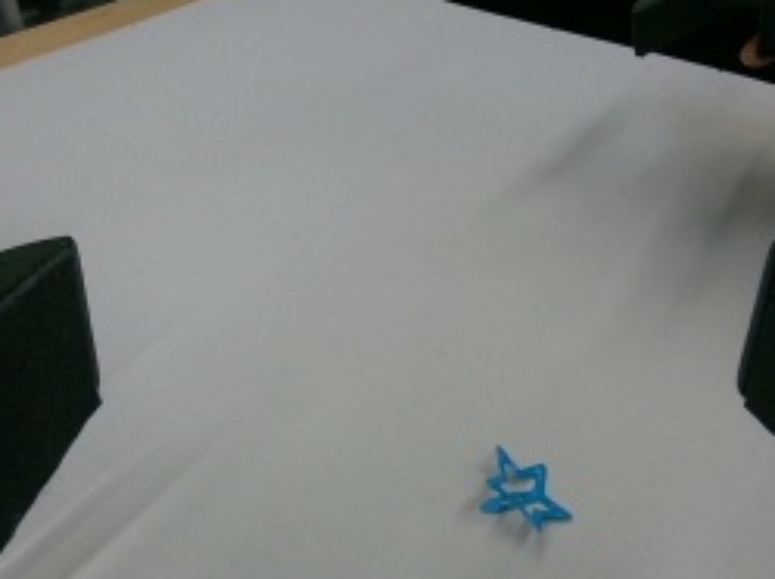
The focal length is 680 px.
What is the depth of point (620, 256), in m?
0.319
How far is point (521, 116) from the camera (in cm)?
41.9
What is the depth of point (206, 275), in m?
0.300
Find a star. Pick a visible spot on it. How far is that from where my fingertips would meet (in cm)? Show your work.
Where the fingertips would meet: at (400, 263), depth: about 10.8 cm
Star: at (521, 490), depth: about 22.2 cm
Forward = object depth - fingertip depth = 22.2 - 10.8 = 11.4 cm
Right of the fingertips: about 4.5 cm
Down from the fingertips: about 7.0 cm
Total distance = sqrt(forward^2 + right^2 + down^2) = sqrt(11.4^2 + 4.5^2 + 7.0^2) = 14.1 cm
